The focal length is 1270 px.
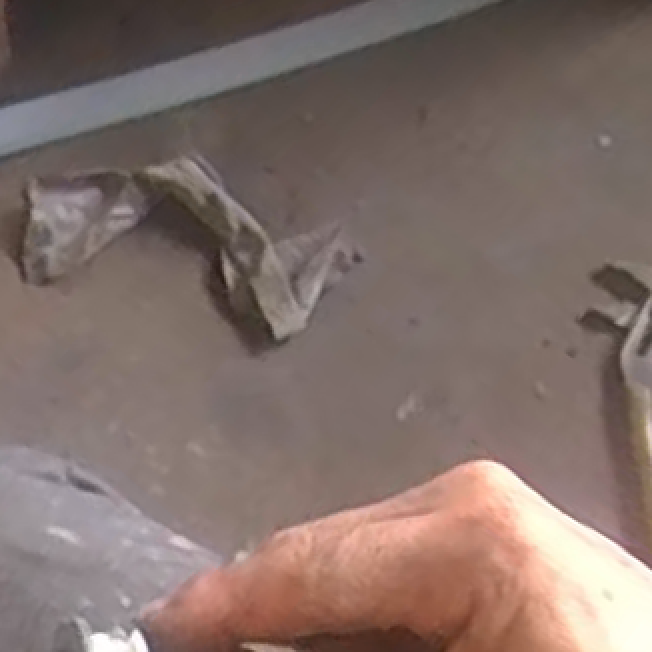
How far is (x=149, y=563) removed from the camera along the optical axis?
14.89 inches

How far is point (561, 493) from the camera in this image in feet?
2.739

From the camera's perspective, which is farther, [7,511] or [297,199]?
[297,199]

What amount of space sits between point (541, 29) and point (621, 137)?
4.10 inches

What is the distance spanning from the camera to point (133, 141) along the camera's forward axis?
0.880 meters

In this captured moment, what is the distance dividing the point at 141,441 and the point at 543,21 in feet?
1.507

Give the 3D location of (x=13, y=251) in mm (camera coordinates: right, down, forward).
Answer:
(-212, -50, 842)

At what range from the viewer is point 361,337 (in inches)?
33.09

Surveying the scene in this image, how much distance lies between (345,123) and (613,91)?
218 mm

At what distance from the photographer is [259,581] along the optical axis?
0.274 meters

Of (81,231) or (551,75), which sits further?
(551,75)

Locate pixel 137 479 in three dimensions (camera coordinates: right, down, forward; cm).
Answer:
(-11.8, 9.5, 79.1)

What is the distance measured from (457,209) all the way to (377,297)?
9.6 cm

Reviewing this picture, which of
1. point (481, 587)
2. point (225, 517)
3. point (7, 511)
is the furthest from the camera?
point (225, 517)

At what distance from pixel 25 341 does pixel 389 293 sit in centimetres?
24.2

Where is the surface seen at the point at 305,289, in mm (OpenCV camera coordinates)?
(-15, -25, 852)

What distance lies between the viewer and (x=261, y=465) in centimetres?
80.5

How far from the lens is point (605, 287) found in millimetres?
884

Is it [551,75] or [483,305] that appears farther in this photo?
[551,75]

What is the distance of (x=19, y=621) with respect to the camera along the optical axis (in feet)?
1.154

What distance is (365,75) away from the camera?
91.6 cm

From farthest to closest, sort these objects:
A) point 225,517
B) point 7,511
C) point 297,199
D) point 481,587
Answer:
point 297,199
point 225,517
point 7,511
point 481,587

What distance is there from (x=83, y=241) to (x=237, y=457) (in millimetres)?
179
